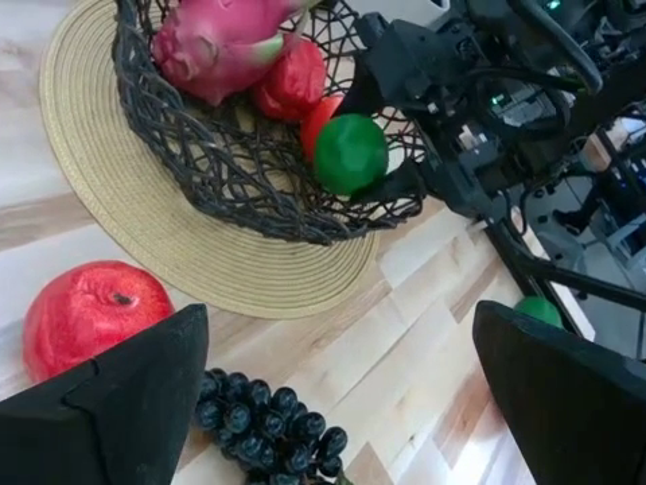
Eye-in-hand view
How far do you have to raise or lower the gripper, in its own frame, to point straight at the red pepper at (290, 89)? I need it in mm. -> Up by 55 mm
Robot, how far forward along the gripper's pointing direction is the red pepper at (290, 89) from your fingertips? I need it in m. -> Approx. 0.345 m
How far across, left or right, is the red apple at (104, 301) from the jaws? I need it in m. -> Left by 0.112 m
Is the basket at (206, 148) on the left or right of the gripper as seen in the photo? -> Left
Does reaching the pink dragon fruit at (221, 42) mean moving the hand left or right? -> Left
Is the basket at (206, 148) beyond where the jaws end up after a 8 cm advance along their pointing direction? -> Yes
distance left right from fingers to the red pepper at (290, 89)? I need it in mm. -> Left by 22 mm
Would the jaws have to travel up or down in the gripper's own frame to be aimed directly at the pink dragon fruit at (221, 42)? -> Up
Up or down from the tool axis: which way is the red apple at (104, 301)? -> Down
